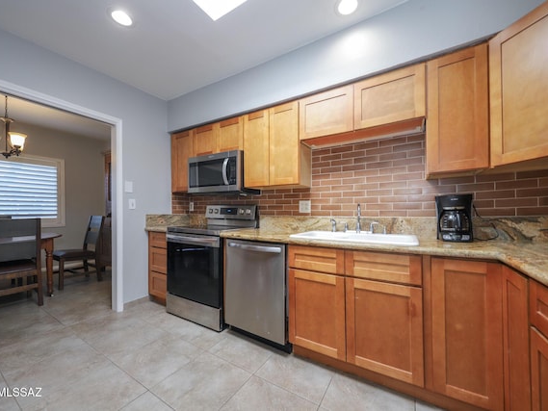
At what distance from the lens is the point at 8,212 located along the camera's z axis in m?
3.50

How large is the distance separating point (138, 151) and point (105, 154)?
9.38 feet

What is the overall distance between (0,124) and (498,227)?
6.10m

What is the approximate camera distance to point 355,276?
142cm

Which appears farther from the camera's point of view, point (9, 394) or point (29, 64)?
point (29, 64)

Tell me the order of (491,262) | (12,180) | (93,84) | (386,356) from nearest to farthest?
(491,262) < (386,356) < (93,84) < (12,180)

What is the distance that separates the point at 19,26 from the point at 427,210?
3.30 m

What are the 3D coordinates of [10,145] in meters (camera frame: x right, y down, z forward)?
(-3.69, -0.83, 3.10)

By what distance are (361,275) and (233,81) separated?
2.13 meters

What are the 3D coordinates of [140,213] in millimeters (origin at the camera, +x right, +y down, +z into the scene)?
(-1540, 88, 2597)

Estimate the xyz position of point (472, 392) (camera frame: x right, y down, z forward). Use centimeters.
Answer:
(97, 92, 117)

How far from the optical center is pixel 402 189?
1838 millimetres

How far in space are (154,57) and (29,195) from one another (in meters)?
3.61

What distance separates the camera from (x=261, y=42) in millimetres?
1883

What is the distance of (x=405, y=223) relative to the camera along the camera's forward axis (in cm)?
180

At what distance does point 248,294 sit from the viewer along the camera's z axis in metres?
1.82

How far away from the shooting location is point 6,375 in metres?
1.39

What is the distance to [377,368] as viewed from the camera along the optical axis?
4.49 ft

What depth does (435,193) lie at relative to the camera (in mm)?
1731

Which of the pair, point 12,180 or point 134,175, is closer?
point 134,175

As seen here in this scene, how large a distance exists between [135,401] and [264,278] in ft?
3.28

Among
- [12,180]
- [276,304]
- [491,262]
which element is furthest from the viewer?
[12,180]

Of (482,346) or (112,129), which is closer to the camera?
(482,346)
